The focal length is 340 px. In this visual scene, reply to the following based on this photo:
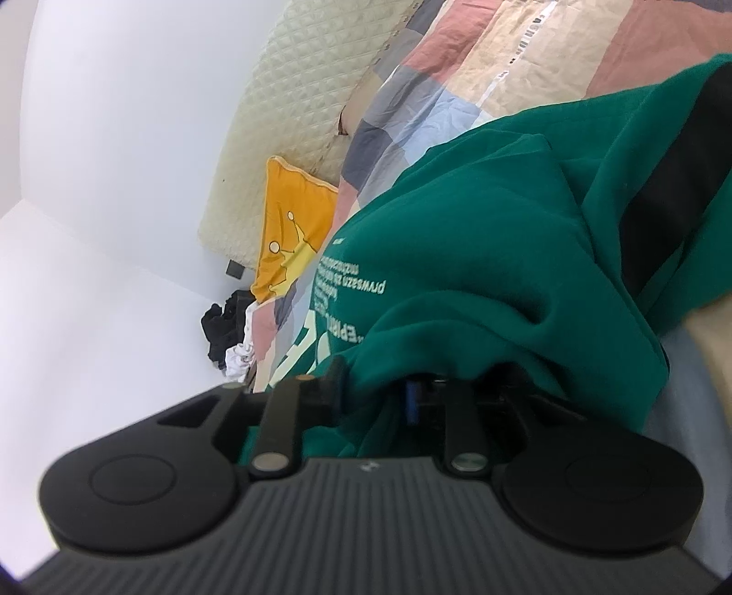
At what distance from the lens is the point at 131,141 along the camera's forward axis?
1143mm

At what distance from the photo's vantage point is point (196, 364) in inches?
59.31

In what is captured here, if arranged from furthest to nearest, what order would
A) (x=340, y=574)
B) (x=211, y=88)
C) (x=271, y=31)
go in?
(x=211, y=88)
(x=271, y=31)
(x=340, y=574)

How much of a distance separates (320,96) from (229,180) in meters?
0.493

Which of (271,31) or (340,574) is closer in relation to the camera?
(340,574)

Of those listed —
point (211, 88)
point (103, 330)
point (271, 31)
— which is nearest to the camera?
point (271, 31)

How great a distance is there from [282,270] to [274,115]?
0.551 meters

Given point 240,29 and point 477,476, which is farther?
point 240,29

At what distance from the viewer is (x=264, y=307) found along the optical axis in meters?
1.160

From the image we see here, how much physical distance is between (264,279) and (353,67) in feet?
2.773

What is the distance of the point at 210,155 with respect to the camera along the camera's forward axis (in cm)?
121.4

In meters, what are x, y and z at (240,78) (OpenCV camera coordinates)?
(-0.478, -0.752, 1.009)

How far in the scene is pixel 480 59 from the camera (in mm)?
503

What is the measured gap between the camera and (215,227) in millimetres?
1358

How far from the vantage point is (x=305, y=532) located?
0.131ft

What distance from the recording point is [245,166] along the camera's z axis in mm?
1162

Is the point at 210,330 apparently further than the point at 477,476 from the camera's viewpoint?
Yes

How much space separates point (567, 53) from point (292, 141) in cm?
98.1

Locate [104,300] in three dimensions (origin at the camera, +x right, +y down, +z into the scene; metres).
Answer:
(-1.410, 0.081, 1.387)

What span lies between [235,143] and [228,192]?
0.700 feet

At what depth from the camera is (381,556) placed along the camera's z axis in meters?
0.036

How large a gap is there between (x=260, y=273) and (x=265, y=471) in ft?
4.410

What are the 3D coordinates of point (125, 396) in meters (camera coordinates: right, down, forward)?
(-1.131, 0.513, 1.200)
